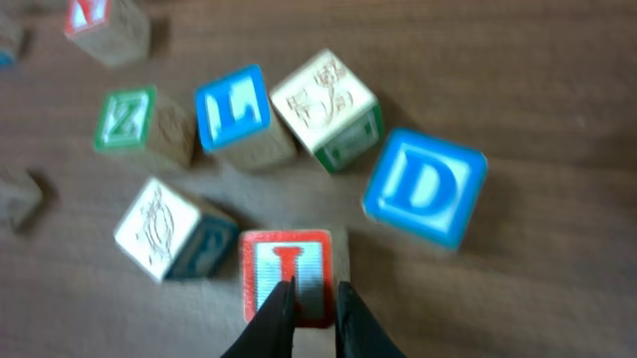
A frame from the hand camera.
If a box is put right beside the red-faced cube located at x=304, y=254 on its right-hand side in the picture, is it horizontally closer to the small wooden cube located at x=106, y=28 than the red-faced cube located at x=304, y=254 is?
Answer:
no
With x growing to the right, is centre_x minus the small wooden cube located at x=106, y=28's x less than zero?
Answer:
no
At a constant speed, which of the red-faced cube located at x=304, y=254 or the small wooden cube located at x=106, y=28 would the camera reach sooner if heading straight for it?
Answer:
the red-faced cube
